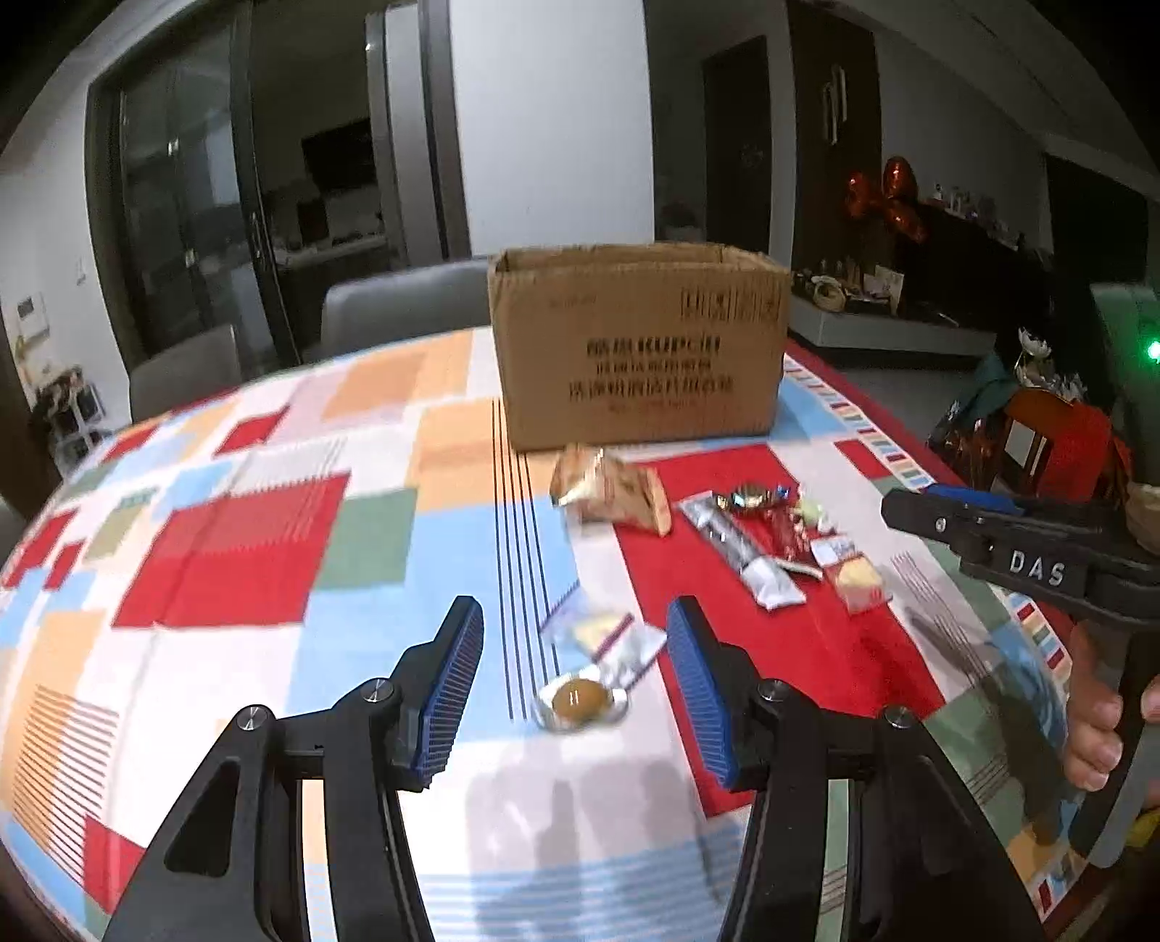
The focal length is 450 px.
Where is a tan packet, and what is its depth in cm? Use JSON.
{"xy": [606, 488], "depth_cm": 28.7}
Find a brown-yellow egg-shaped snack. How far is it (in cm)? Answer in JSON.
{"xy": [578, 701], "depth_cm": 19.5}
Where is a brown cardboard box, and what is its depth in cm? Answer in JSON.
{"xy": [658, 341], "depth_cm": 31.7}
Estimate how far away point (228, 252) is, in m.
1.106
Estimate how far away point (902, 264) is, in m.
1.948
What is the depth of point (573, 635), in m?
0.228
